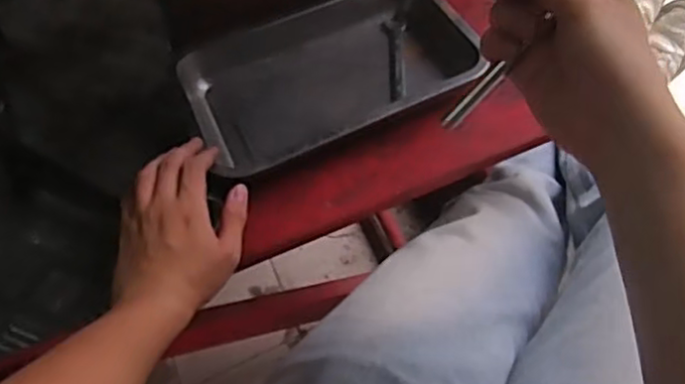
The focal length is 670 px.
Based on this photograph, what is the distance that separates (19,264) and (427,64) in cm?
44.5

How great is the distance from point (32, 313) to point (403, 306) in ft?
1.08

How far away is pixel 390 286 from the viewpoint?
0.57 m

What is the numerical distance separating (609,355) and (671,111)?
9.30 inches

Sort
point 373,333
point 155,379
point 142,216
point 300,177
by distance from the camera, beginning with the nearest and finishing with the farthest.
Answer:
point 373,333 < point 142,216 < point 300,177 < point 155,379

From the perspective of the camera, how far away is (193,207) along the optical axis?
59.9cm

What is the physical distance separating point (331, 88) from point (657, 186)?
1.540 ft

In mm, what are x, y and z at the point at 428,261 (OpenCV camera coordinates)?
(80, 63, 612)

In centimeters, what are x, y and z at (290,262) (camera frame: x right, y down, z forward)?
(-8.6, 12.4, 122.8)

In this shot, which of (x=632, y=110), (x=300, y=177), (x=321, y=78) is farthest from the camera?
(x=321, y=78)

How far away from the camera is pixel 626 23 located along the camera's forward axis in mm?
319

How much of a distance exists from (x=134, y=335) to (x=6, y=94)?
0.45 meters

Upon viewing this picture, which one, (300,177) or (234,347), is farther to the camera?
(234,347)

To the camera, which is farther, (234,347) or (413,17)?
(234,347)

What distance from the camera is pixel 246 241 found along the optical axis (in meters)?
0.62

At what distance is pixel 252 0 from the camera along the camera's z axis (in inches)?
31.83

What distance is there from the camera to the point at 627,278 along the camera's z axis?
35.1 cm

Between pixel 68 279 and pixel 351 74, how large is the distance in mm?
343

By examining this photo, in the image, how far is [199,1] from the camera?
802mm

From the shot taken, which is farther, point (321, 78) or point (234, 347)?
point (234, 347)

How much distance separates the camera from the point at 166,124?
2.447ft

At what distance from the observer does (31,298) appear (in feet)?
2.13

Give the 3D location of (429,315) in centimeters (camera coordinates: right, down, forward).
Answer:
(7.2, 10.0, 54.7)
